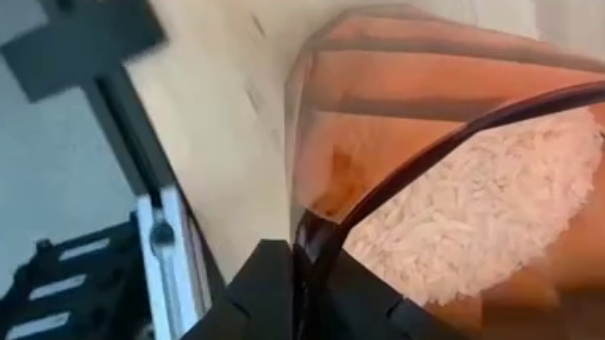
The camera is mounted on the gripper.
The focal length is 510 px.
Q1. Tell me the distance from the camera to the spot at 221,328. [inches]
A1. 2.5 inches

Q2. Ranking the spot at 32,98 and the spot at 310,250 by distance from the camera, which comes out farther?
A2. the spot at 32,98

Q3. I want to know how far the spot at 193,10 is from the spot at 310,250. [inches]
A3. 4.7 inches

Q4. closest to cam between the spot at 586,260 and the spot at 193,10?
A4. the spot at 586,260

Q5. Depth of the spot at 51,258 from the viewer in inches?
A5. 15.8 inches

Q6. Checking: how far is the spot at 172,29 from my camera right now in inches?
A6. 7.2 inches

Q7. What's the as-the-crow-flies distance from the spot at 32,98 to the spot at 172,29 in inches?
A7. 2.4 inches

